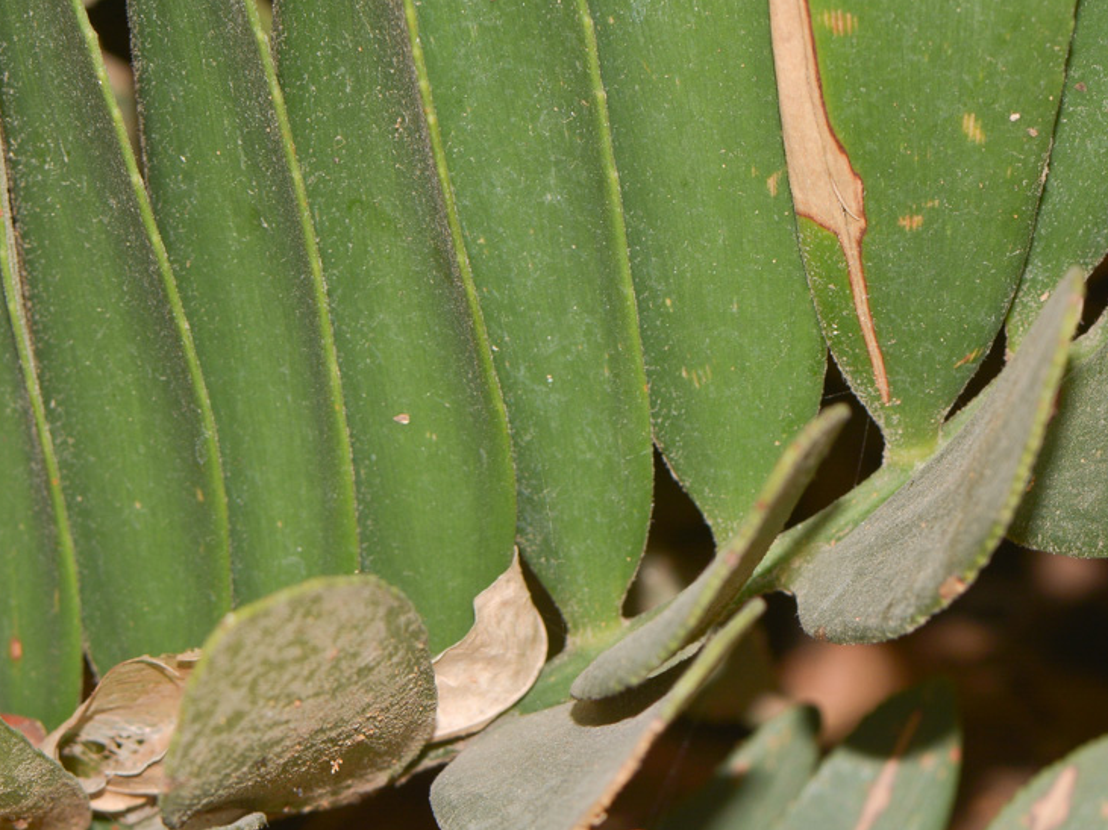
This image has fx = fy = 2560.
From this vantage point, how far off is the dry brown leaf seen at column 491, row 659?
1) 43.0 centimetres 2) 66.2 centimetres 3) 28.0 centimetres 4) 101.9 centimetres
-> 3)
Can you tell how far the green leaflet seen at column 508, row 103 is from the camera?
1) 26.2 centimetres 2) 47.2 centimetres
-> 1)
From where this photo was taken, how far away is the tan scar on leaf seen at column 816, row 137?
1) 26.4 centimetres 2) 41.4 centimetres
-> 1)
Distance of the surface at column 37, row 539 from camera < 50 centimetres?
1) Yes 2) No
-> 1)
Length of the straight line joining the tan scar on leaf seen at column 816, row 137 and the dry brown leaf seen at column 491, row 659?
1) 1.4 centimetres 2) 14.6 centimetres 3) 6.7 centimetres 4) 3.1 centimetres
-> 3)
